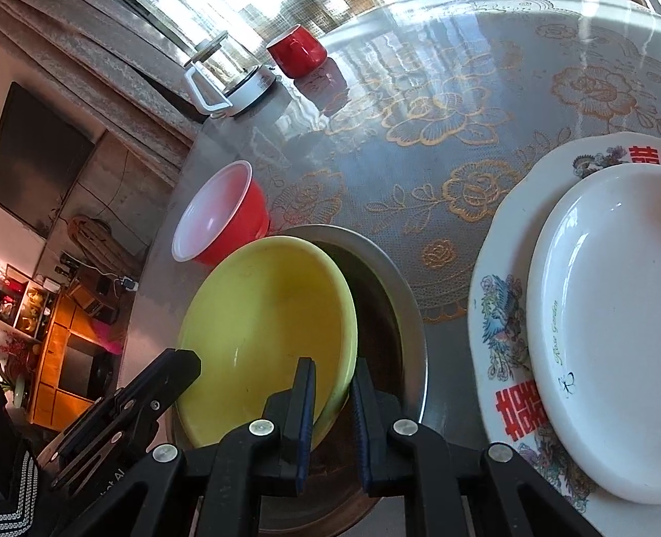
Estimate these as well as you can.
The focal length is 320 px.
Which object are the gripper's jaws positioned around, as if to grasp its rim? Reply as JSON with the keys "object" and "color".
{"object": "bowl", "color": "yellow"}

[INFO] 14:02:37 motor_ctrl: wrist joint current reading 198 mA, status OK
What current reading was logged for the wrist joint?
The wrist joint current reading was 198 mA.

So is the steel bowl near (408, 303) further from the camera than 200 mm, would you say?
No.

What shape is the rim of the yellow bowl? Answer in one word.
Round

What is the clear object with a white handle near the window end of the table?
A glass pitcher

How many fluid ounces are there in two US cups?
16 fluid ounces

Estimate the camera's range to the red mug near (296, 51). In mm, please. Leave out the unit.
440

